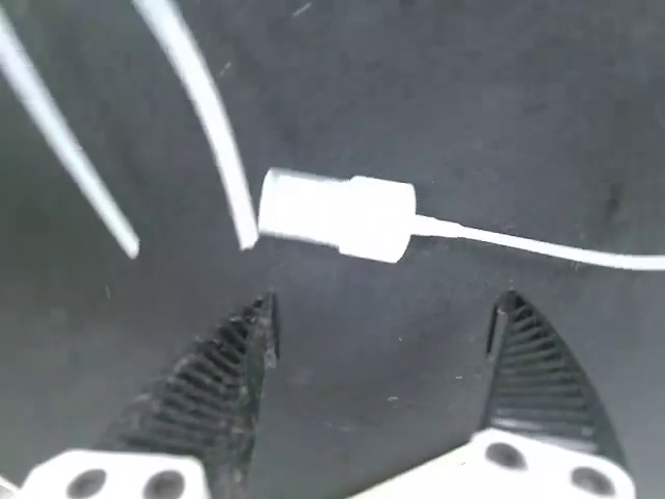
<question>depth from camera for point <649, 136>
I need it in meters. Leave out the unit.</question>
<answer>0.140</answer>
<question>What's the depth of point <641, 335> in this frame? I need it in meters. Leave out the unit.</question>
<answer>0.182</answer>
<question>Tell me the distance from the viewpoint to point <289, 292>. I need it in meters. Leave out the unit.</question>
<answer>0.159</answer>
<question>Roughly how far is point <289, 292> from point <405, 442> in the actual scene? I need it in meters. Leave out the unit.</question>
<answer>0.091</answer>
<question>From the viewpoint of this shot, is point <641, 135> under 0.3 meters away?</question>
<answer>yes</answer>
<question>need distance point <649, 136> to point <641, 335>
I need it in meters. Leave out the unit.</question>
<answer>0.082</answer>
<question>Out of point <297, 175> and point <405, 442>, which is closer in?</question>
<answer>point <297, 175></answer>
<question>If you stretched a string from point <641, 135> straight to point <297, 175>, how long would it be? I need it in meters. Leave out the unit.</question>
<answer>0.102</answer>
